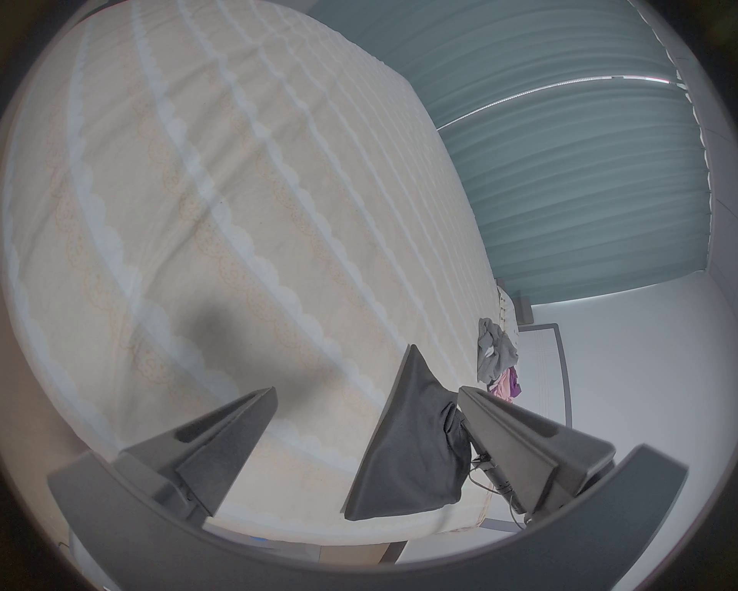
Point <227, 234> is at a depth of 118 mm.
Measured from the camera, the closer of point <428, 341> and point <343, 457> is point <343, 457>.
Between point <341, 415> and point <489, 249>, the one closer to the camera is point <341, 415>.
